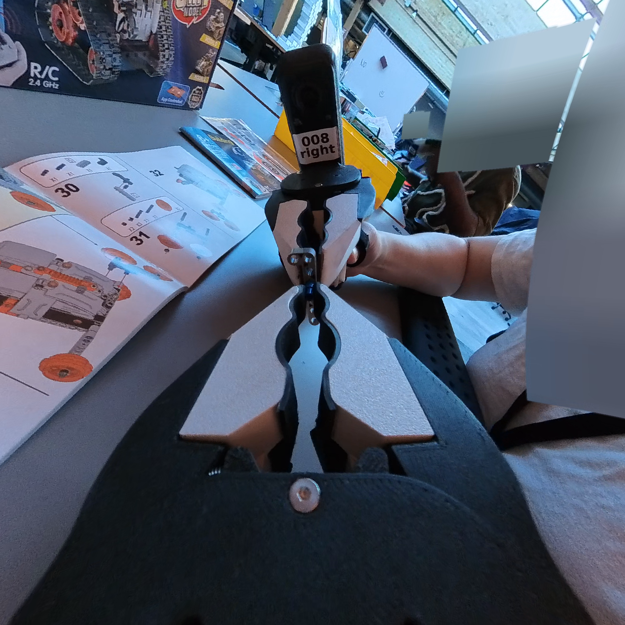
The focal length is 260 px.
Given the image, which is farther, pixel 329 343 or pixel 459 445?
pixel 329 343

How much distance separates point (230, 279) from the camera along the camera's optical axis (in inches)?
8.55

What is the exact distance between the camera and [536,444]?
0.247 meters

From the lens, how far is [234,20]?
227.7 centimetres

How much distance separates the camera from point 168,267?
0.601 ft

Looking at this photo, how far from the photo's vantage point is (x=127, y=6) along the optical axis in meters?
0.231

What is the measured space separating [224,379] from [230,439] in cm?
2.0

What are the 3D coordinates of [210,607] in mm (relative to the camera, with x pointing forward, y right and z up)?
(38, -15, -43)

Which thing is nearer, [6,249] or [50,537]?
[50,537]

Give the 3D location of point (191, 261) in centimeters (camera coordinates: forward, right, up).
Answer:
(19.5, -9.0, 3.8)

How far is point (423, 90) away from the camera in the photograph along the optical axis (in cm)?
304.2

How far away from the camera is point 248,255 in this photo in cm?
25.3

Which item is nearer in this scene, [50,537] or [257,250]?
[50,537]

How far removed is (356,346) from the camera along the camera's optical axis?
92 mm

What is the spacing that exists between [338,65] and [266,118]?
3.056ft

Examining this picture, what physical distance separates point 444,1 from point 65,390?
7468 mm

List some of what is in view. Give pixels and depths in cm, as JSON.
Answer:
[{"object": "smaller booklet", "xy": [233, 152], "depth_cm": 37.9}, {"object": "blue pin", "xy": [308, 291], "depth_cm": 13.4}, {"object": "printed toy box", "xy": [101, 44], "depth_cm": 23.4}, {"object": "open instruction booklet", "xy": [101, 236], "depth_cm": 15.5}]

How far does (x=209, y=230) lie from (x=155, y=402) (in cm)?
19.3
